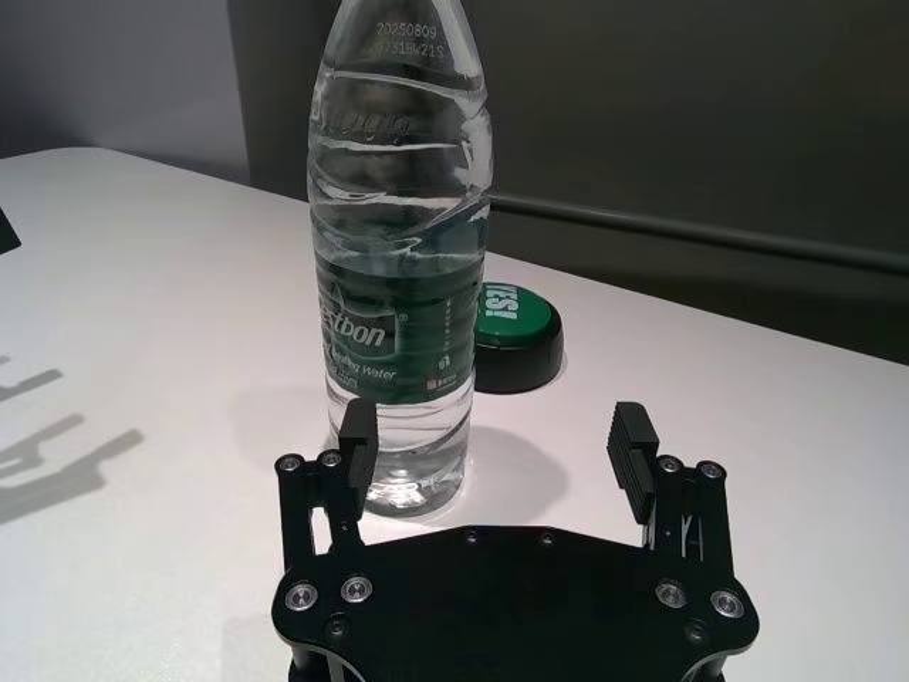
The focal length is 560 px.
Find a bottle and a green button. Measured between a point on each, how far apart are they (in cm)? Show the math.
Bottle: at (399, 120), depth ≈ 15.2 cm
Green button: at (516, 316), depth ≈ 33.4 cm
Gap across the image ≈ 6.7 cm
Depth gap = 33.4 - 15.2 = 18.2 cm
Straight-line distance = √(gap across the image² + depth gap²) = √(6.7² + 18.2²) = 19.4 cm
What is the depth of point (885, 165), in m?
0.741
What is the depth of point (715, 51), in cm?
73.1
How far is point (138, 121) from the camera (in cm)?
65.3
